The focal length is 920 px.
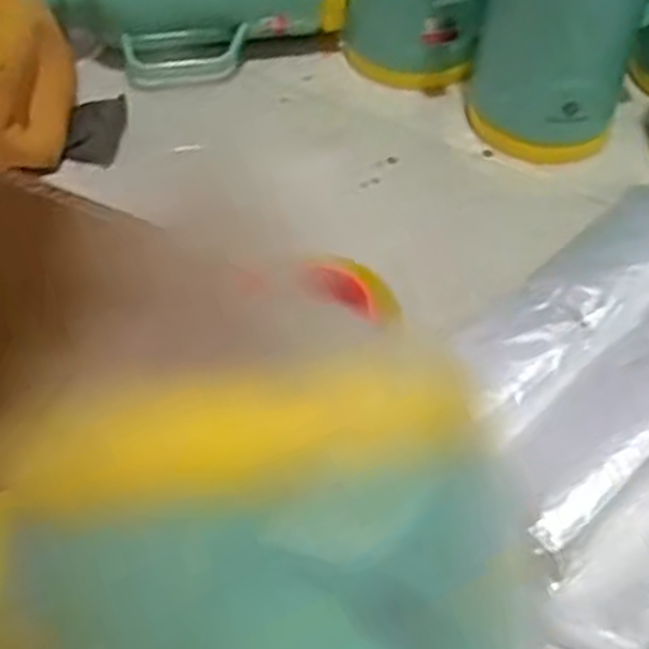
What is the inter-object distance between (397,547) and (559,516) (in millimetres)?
329

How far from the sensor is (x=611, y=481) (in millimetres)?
519

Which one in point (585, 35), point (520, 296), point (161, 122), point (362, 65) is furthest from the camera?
point (362, 65)

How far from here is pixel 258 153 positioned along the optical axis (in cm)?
80.0

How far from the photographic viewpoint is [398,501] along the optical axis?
0.213 m

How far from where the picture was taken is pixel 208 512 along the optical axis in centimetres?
19.4

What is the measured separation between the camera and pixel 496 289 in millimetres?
700

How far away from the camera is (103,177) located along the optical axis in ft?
2.587

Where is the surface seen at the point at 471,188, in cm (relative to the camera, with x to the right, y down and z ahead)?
(12.5, -11.5, 77.4)

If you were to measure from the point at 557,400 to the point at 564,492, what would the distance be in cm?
7.4

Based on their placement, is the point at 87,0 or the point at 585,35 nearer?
the point at 585,35

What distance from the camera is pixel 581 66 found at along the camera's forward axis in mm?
746

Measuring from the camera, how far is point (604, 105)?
29.96 inches

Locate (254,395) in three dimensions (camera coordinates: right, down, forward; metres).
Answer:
(-0.015, 0.016, 0.203)

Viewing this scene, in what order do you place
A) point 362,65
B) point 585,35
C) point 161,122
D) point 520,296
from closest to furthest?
point 520,296 < point 585,35 < point 161,122 < point 362,65

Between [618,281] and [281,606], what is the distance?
19.52 inches

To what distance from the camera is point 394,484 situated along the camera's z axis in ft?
0.700

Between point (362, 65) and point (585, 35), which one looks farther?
point (362, 65)

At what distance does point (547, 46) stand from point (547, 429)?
0.350 metres

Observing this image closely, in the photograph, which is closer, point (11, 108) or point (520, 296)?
point (520, 296)

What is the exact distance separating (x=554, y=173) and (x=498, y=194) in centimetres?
5.5

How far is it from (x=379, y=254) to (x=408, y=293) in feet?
0.158

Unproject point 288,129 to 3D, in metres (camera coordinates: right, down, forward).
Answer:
(-0.031, -0.172, 0.823)
